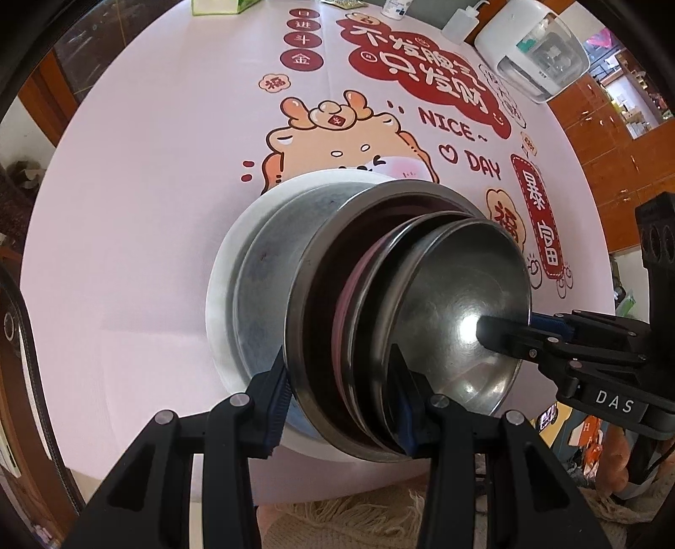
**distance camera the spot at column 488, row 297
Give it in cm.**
Approx. 13.3 centimetres.

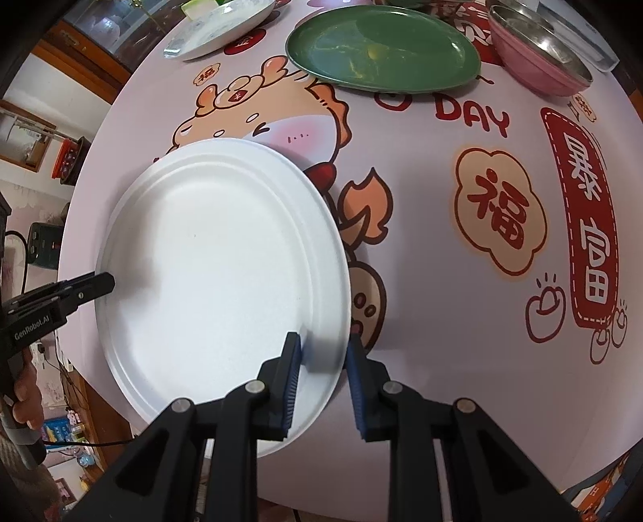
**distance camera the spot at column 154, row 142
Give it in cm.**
Approx. 18.8 centimetres.

